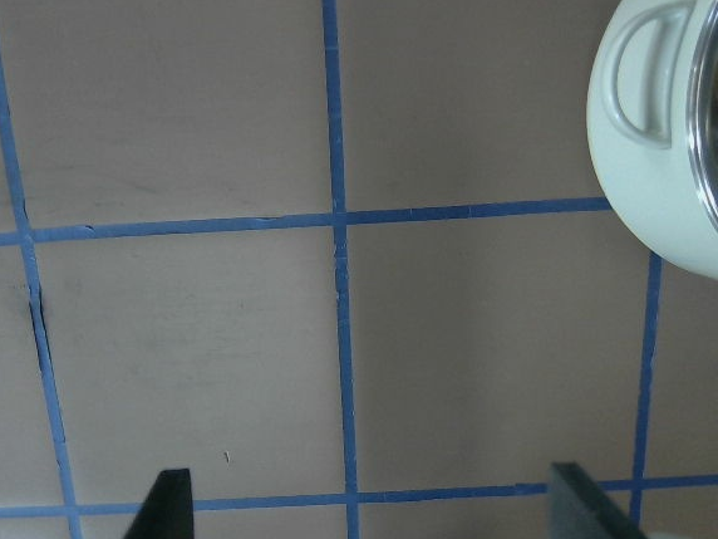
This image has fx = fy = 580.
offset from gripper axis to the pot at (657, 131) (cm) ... right 17.3 / up 11.7
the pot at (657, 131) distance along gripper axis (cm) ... 17.1
